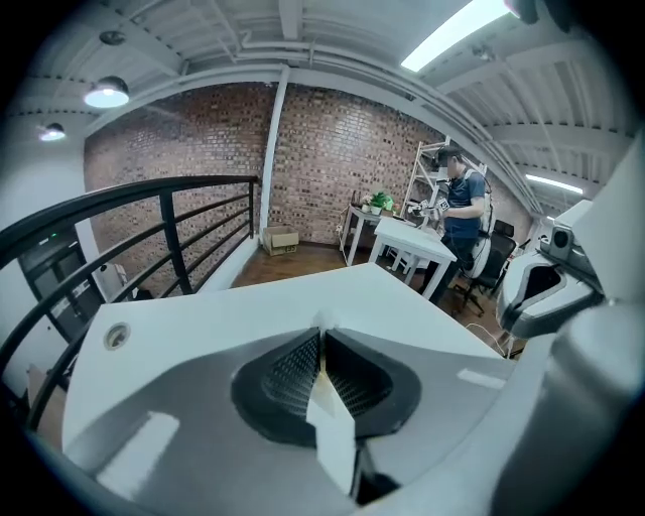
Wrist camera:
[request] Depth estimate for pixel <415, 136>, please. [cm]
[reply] 181.1 cm.
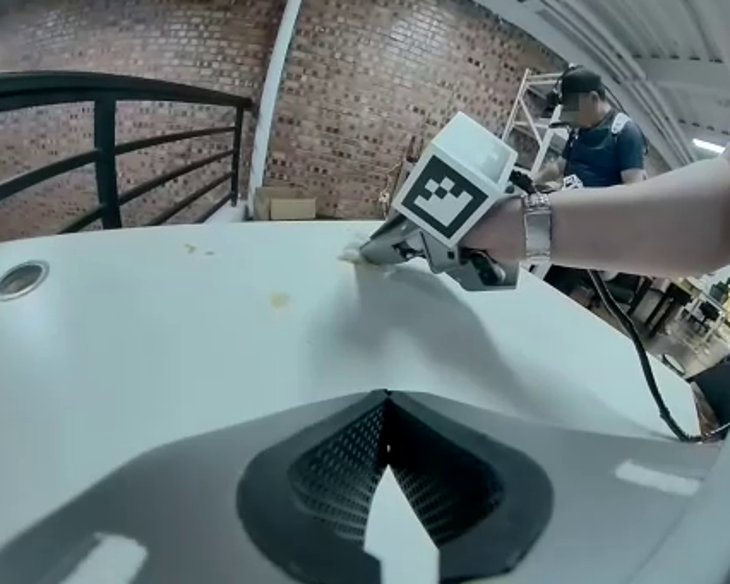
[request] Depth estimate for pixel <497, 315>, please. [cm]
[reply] 29.3 cm.
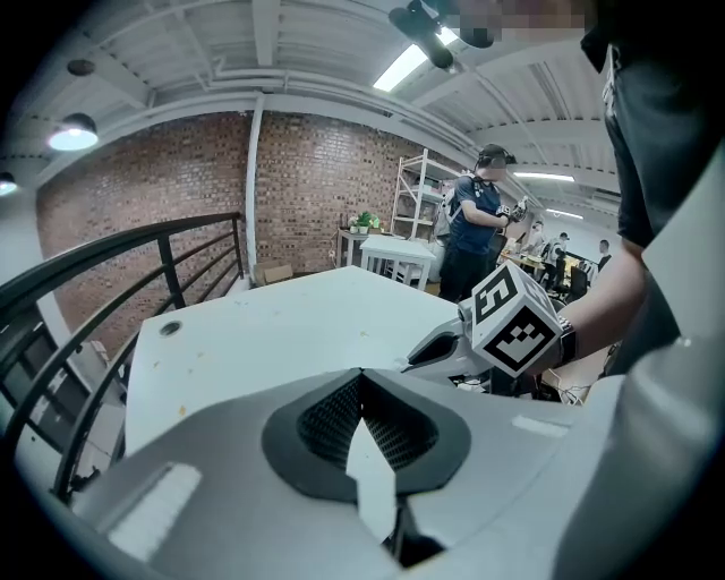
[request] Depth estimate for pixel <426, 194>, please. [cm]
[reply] 214.3 cm.
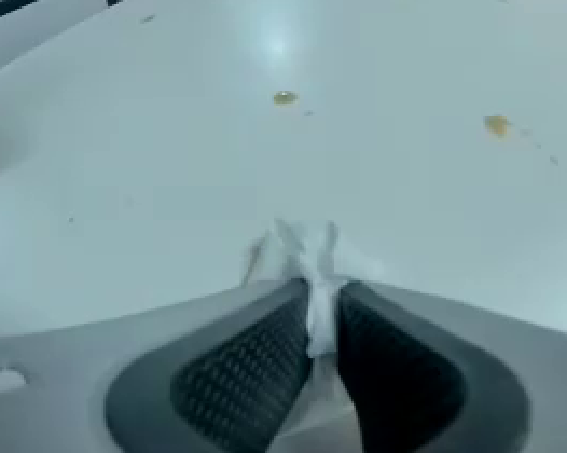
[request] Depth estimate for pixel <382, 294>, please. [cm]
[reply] 9.9 cm.
